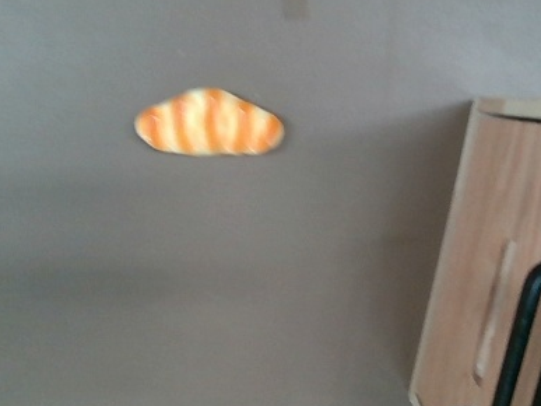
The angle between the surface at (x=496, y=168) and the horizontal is 90 deg.
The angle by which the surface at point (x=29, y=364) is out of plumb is 90 deg.
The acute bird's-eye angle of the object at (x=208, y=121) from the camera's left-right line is 0 deg.
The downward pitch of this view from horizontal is 78 deg.
